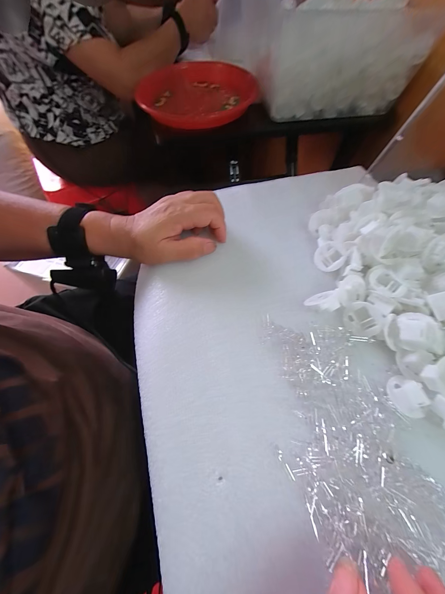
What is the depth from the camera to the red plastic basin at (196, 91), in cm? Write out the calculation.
Edges: (134, 95), (258, 95)
Physical size across the view ~ 25.2 cm
Apparent size = 258 - 134 = 124 px
Focal length ~ 240 px
Distance = focal length * physical size / apparent size = 240 * 25.2 / 124 = 48.8 cm
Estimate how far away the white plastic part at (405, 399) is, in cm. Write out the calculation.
Edges: (386, 386), (430, 404)
Physical size across the view ~ 3.9 cm
Apparent size = sqrt((430 - 386)**2 + (404 - 386)**2) = 48 px
Distance = focal length * physical size / apparent size = 240 * 3.9 / 48 = 19.5 cm
